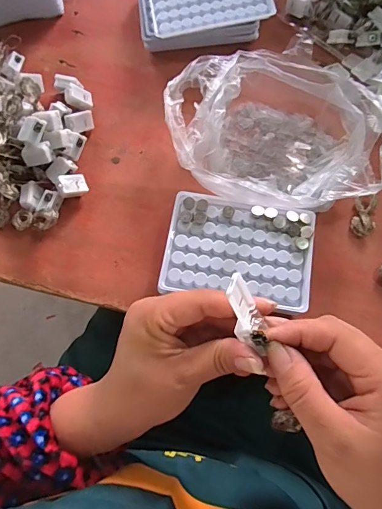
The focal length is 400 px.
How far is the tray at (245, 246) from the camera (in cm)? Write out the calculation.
Edge pixels: (166, 242), (312, 266)
Actual size ~ 13.7 cm
Size in pixels = sqrt((312 - 166)**2 + (266 - 242)**2) = 148 px
Depth = focal length * actual size / size in pixels = 400 * 13.7 / 148 = 37.0 cm
